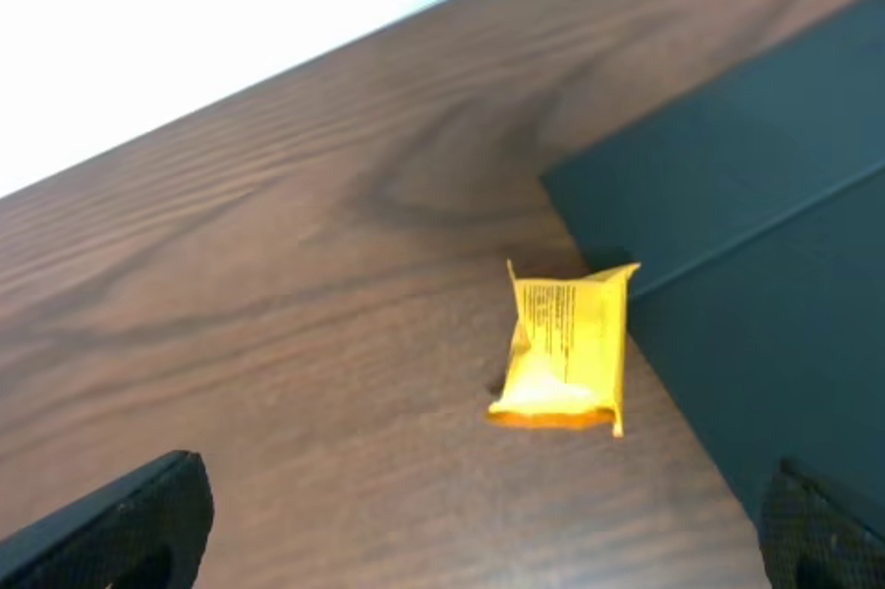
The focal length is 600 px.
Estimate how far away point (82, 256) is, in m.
0.337
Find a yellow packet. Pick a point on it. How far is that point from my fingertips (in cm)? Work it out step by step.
Where the fingertips would meet: at (474, 485), depth ~ 9.5 cm
Yellow packet: at (563, 376), depth ~ 24.5 cm
Forward = object depth - fingertip depth = 24.5 - 9.5 = 15.0 cm
Right of the fingertips ~ 3.5 cm
Down from the fingertips ~ 0.9 cm
Total distance = sqrt(forward**2 + right**2 + down**2) = sqrt(15.0**2 + 3.5**2 + 0.9**2) = 15.4 cm
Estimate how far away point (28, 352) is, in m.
0.329
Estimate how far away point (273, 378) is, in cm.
29.8
